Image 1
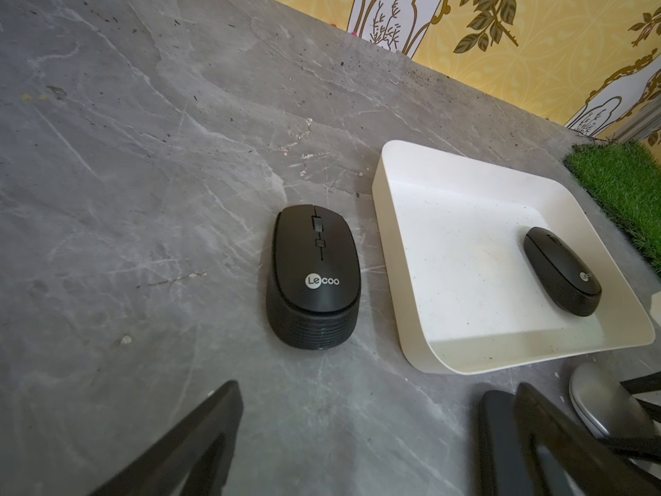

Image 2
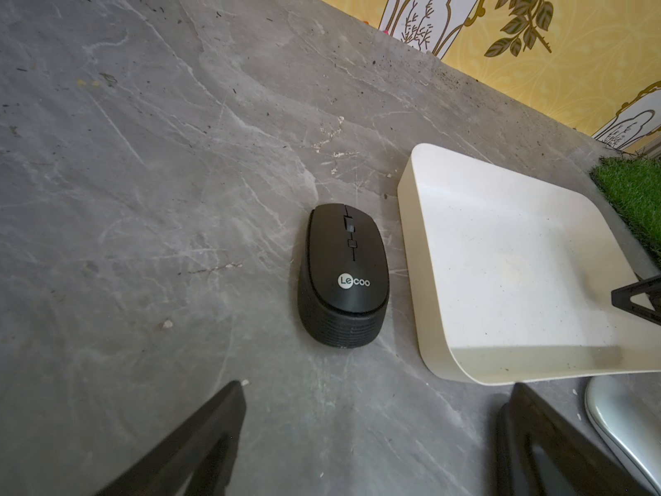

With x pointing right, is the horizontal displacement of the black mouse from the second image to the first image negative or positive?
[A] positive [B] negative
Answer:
A
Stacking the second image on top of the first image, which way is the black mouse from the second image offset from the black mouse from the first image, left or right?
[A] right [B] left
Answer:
B
